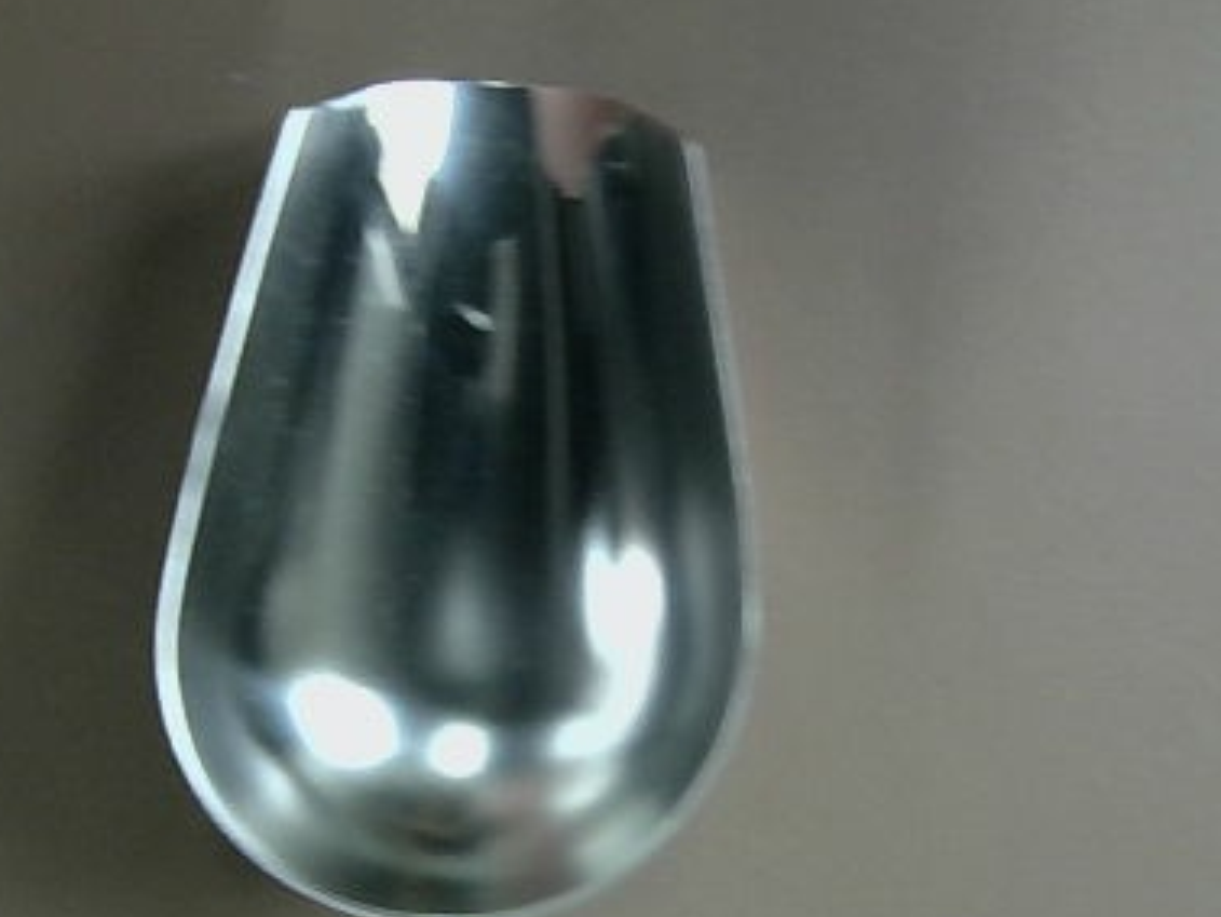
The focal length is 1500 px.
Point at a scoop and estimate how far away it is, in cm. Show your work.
Pixel: (455, 610)
Edge pixels: (157, 660), (704, 782)
Size in the image = sqrt((704 - 157)^2 + (782 - 660)^2) = 560 px
Actual size ≈ 9.7 cm
Distance = focal length * actual size / size in the image = 1500 * 9.7 / 560 = 26.0 cm
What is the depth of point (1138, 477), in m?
0.296
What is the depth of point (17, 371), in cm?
27.9
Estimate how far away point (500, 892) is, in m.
0.255
